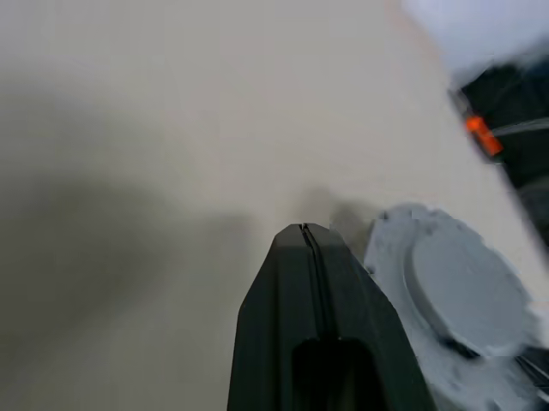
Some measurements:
How far does the camera sit from the point at <262, 283>? [centimetres] Leave out the unit.
7.0
Tell me how far into the scene the point at <447, 322> sits, measured from the camera. [centimetres] Leave out the unit.
13.1
depth from camera for the point at <155, 205>
[centimetres] Leave out the unit.
12.1
Has the point at <328, 211> got more than 9 cm of space between it and the camera? Yes or no?
yes
How far away does the point at <262, 210> sit from the point where this was shot? [centimetres] Leave out the unit.
15.4
Find the distance between the point at <485, 339> and the camera. [centimetres] Leave out the unit.
13.1
